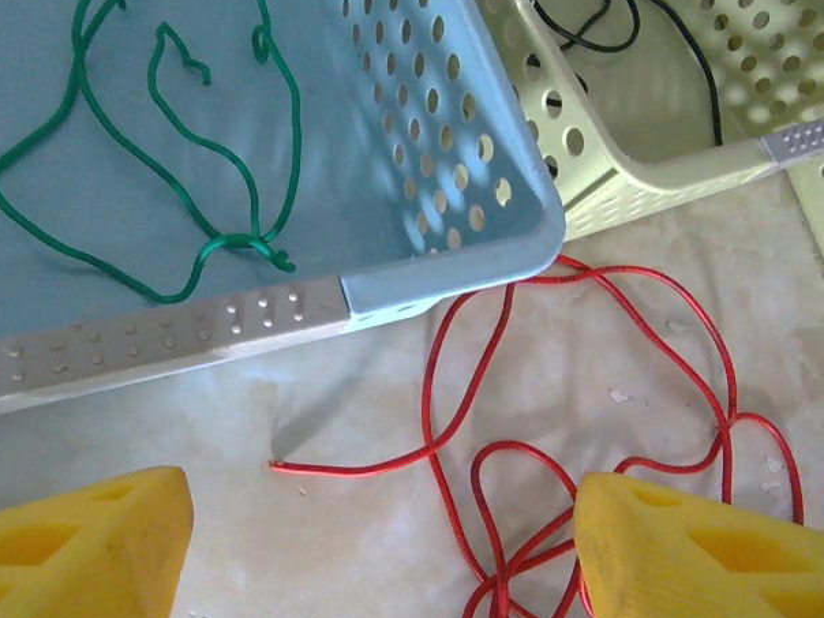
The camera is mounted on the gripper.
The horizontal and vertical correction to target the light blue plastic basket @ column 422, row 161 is 0.014 meters to the right and 0.033 meters up.
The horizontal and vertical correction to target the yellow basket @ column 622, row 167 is 0.069 meters to the right and 0.039 meters up.
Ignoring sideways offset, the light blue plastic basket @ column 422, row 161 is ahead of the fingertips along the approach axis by 0.125 meters.
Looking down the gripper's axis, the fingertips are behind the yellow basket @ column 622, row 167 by 0.087 meters.
